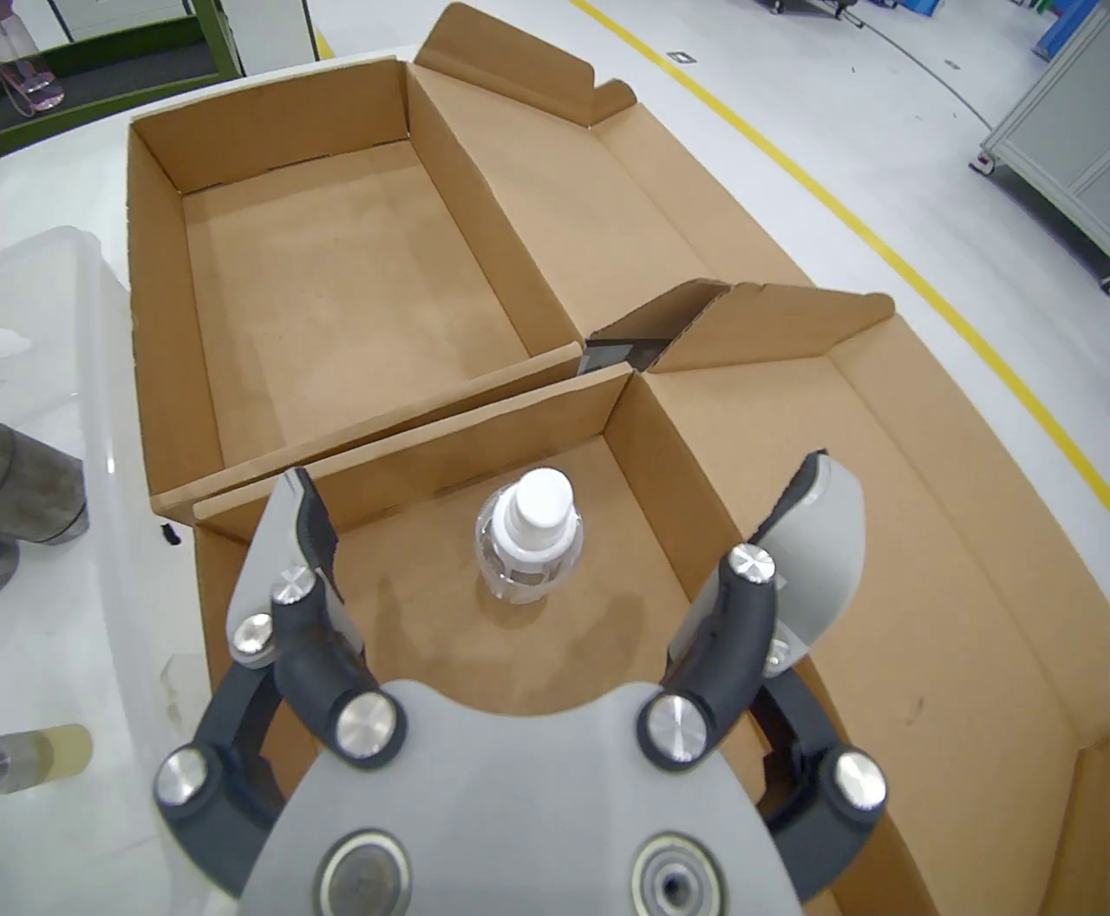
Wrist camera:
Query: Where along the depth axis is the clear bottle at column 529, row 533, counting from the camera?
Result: The depth is 0.113m.
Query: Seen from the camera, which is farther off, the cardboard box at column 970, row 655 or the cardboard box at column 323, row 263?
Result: The cardboard box at column 323, row 263 sits farther back.
